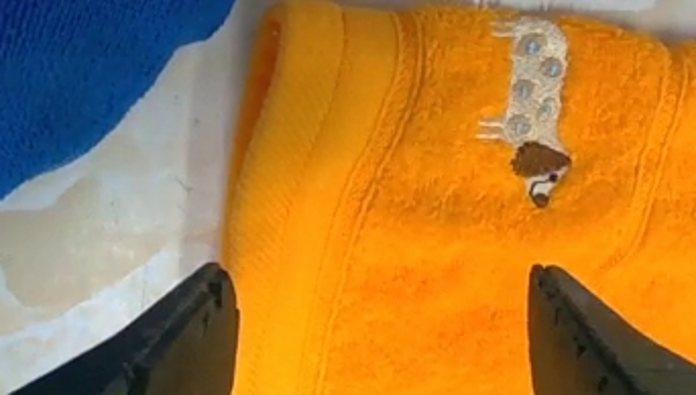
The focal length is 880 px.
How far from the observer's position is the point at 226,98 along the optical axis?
194mm

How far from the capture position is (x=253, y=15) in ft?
0.62

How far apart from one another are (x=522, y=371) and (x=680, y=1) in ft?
0.34

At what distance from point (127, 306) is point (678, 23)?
15.1 cm

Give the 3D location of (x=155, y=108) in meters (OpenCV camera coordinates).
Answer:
(-0.041, -0.019, 0.191)

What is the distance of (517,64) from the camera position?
0.20 meters

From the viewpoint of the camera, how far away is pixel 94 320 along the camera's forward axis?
0.20 meters

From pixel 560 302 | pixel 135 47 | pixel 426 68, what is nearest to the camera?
pixel 560 302

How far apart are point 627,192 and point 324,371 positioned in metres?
0.09

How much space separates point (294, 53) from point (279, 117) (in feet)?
0.04

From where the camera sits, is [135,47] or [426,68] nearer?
[135,47]

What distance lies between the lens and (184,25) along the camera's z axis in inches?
6.19

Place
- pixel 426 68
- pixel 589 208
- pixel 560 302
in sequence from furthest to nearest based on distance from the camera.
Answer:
pixel 589 208 → pixel 426 68 → pixel 560 302

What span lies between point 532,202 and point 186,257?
3.25 inches

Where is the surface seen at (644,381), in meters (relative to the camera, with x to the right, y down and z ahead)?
(0.032, 0.020, 0.094)

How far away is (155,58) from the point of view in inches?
6.20

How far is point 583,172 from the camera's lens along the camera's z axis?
21.0 centimetres

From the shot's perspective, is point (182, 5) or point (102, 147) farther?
point (102, 147)

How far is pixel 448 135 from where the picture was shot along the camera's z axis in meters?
0.20

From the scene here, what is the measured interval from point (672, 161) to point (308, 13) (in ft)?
0.33

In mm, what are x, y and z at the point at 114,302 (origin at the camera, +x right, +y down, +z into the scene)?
(-53, 24, 205)

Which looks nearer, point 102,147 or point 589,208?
point 102,147

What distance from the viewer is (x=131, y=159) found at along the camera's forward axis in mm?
194
